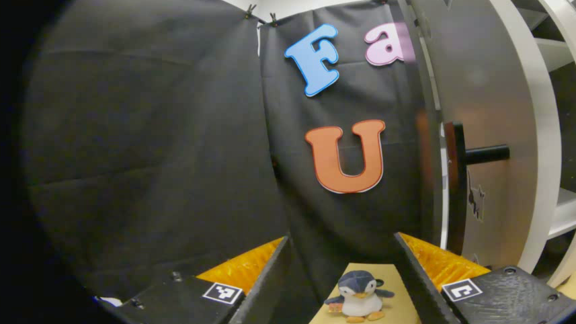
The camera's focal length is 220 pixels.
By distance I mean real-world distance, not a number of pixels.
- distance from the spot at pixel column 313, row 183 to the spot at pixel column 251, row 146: 352 mm
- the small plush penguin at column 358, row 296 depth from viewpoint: 505 mm
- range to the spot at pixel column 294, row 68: 983 mm
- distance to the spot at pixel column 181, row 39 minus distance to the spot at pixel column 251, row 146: -295 mm
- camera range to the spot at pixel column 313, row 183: 1028 mm
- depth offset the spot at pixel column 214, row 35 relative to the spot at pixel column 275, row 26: -235 mm
